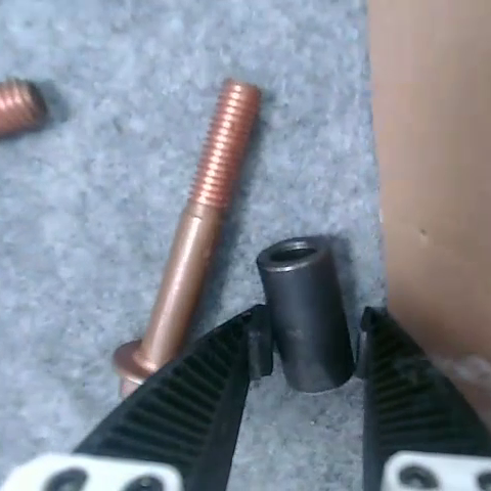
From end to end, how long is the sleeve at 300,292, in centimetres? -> roughly 3.6 cm
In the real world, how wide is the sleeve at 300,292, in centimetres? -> roughly 1.7 cm
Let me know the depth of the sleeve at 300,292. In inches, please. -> roughly 3.8 in
